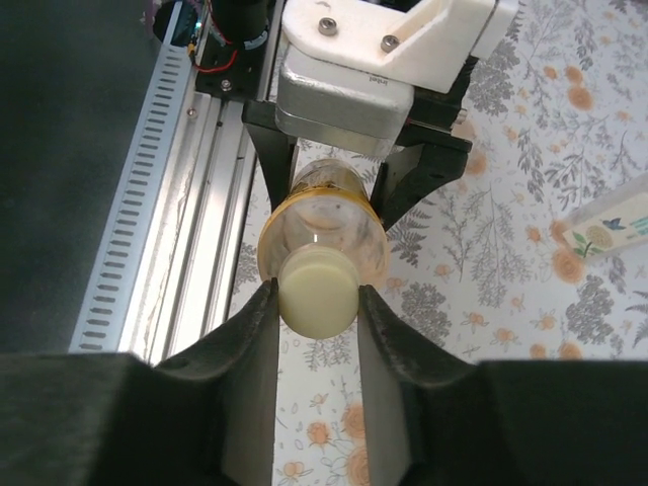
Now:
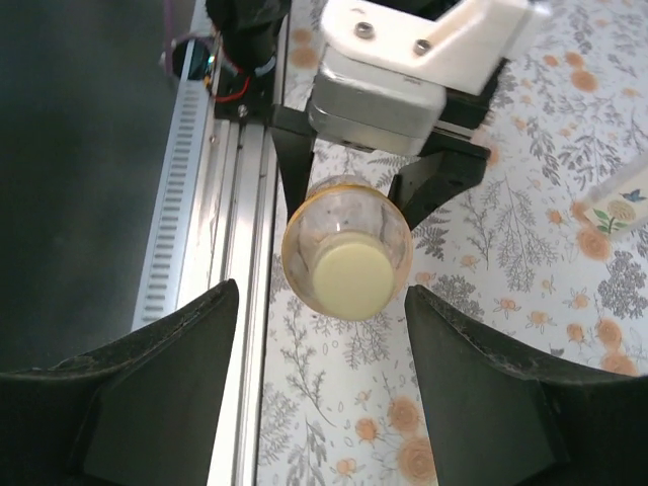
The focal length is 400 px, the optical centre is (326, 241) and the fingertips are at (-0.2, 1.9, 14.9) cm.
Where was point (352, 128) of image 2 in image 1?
[318, 129]
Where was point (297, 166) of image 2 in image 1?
[276, 160]
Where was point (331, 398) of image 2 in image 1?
[286, 398]
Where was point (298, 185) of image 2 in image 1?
[278, 181]
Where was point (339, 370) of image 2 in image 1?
[297, 370]
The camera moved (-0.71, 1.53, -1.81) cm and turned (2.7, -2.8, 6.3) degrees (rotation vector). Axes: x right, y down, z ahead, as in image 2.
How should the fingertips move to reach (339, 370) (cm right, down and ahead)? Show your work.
Same point in image 1: (297, 370)
Lens distortion: small
Without the rotation = (297, 370) rotated by (-2.7, 2.8, -6.3) degrees = (332, 392)
Parallax in y = 392 - 370 = 22 px
Pixels from centre = 392 - 241 = 151 px
Depth = (focal length · move down - pixels from centre · move ahead) / parallax = (400 · 1.53 - 151 · (-1.81)) / 22 = (612 - (-273.31)) / 22 = 885.31 / 22 = 40.2 cm
Right of the camera = (x - centre x) · depth / focal length = (339 - 326) · 40.2 / 400 = 1.3 cm
Down from the camera = (y - centre y) · depth / focal length = (370 - 241) · 40.2 / 400 = 13.0 cm
Offset = (right, down, depth) - fingertips = (1.3, 13.0, 40.2) - (-0.2, 1.9, 14.9) = (1.5, 11.1, 25.3) cm
If I closed now, would that point be between the fingertips? no
